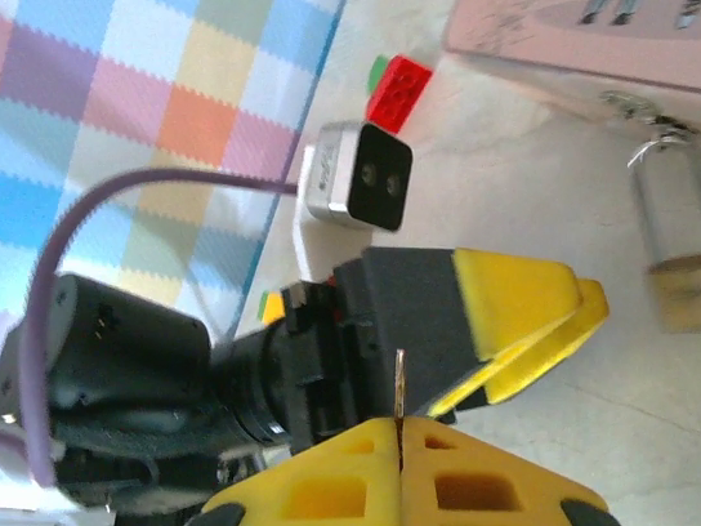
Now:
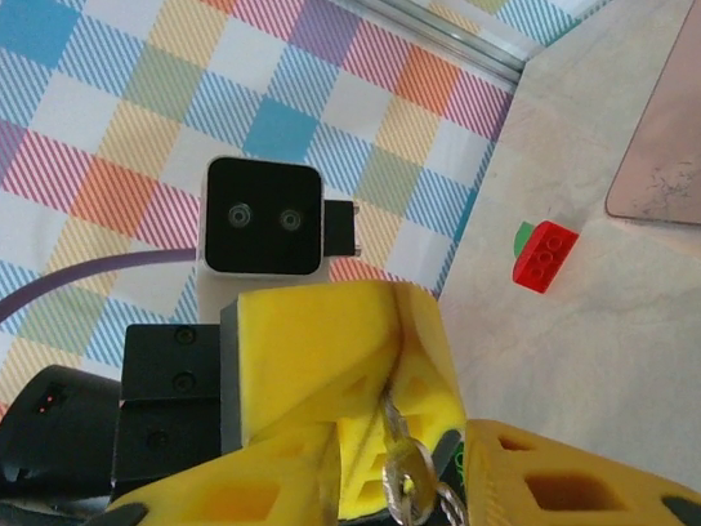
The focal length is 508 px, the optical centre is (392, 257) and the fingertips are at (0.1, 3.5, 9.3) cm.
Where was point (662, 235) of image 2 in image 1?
[501, 74]
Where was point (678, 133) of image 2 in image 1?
out of view
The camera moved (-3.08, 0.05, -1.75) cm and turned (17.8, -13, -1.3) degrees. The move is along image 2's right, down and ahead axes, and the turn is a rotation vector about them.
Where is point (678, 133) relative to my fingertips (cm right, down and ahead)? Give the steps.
In image 1: out of view, so can't triangulate
Depth ≈ 24.5 cm
Right of the camera ≈ 14.0 cm
Down from the camera ≈ -6.0 cm
Offset = (right, down, depth) − fingertips = (14.0, -6.0, 24.5) − (0.1, 3.5, 9.3) = (13.9, -9.5, 15.2) cm
Between the fingers? no
